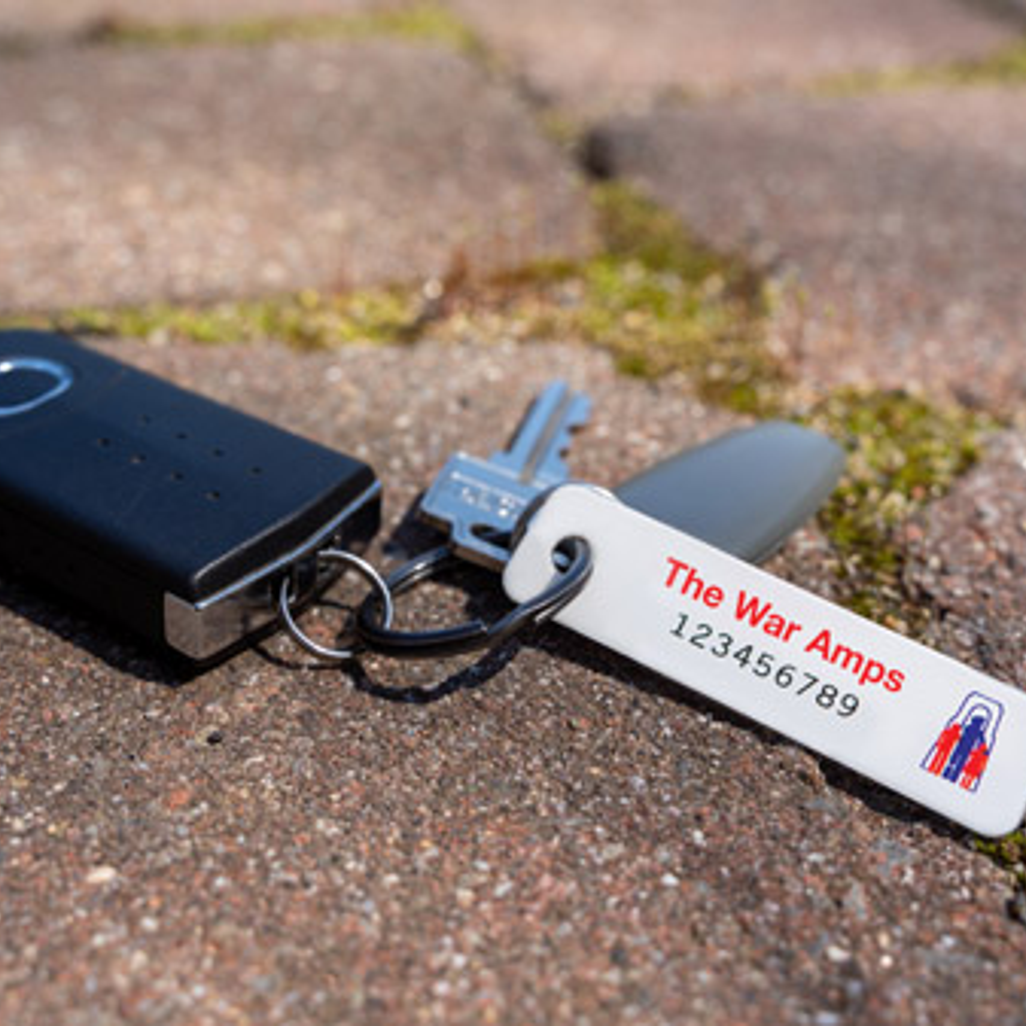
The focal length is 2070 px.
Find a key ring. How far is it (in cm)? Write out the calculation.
Pixel: (470, 628)
Edges: (357, 628), (592, 573)
Size in pixels = √((592 − 357)² + (628 − 573)²) = 241 px
Real size ≈ 2.6 cm
Depth = focal length × real size ÷ size in pixels = 2070 × 2.6 ÷ 241 = 22.3 cm
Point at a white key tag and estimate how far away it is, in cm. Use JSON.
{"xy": [793, 662], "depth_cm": 22.9}
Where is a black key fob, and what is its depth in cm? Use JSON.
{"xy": [117, 485], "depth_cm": 23.5}
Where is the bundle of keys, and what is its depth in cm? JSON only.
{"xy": [552, 543], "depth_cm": 23.7}
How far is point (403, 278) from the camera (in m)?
0.326
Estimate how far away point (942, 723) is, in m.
0.223
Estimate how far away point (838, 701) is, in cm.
22.7
